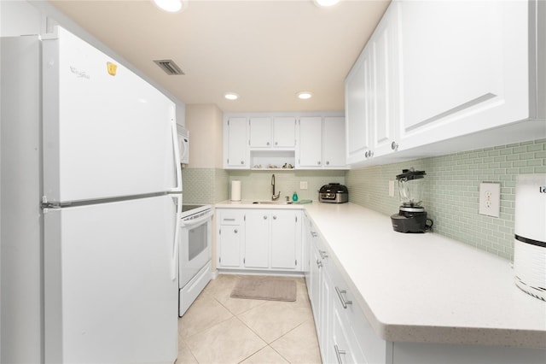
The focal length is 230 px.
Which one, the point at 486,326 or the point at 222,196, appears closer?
the point at 486,326

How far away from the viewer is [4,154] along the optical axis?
744 millimetres

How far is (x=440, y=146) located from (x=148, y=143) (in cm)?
134

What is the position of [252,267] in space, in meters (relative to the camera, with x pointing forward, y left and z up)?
(2.97, 0.26, -1.13)

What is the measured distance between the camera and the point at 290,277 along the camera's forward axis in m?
2.95

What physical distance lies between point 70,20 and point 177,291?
180cm

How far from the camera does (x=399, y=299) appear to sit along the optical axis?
1.95 feet

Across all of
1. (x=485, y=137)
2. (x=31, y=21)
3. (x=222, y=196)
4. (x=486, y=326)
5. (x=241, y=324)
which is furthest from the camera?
(x=222, y=196)

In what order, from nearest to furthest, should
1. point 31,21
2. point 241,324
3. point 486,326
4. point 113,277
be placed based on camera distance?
point 486,326
point 113,277
point 31,21
point 241,324

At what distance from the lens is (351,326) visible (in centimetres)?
78

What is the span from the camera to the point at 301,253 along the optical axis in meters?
2.89

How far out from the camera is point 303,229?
2859 millimetres

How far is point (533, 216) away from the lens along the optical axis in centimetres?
57

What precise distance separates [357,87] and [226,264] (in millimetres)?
2531

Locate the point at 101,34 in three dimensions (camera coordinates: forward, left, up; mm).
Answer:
(1526, 1156, 994)

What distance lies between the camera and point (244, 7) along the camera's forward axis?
4.15ft

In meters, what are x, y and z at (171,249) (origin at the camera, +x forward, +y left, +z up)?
(1.35, 0.61, -0.40)

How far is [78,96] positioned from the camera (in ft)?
2.51

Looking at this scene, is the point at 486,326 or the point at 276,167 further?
the point at 276,167

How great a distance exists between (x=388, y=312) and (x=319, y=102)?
2.65 metres

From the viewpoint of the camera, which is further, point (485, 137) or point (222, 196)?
point (222, 196)

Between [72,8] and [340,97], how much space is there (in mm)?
2390

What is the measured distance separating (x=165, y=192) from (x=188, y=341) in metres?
1.26
